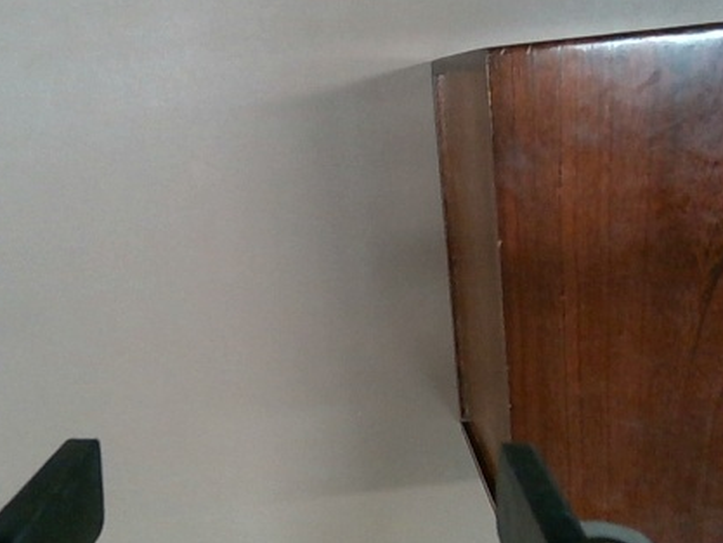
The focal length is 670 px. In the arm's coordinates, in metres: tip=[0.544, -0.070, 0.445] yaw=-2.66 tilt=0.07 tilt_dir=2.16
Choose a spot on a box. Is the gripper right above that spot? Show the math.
Box: pixel (683, 288)
Spot straight below the gripper: (326, 212)
Offset right in the picture ≈ 0.220 m
Offset up in the picture ≈ -0.020 m
Picture right, in the arm's axes = (cos(yaw), sin(yaw)) = (cos(-2.66), sin(-2.66)) = (-0.886, -0.463)
Picture up, in the arm's axes = (-sin(yaw), cos(yaw)) = (0.463, -0.886)
Move = offset right * picture right + offset up * picture up = 0.220 * (-0.886, -0.463) + (-0.020) * (0.463, -0.886) = (-0.204, -0.084) m
New position = tip + move = (0.544, -0.070) + (-0.204, -0.084) = (0.340, -0.154) m
Length of the move = sqrt((-0.204)^2 + (-0.084)^2) = 0.221 m
Lined up (within 0.02 m)? 0.221 >= 0.02, so no
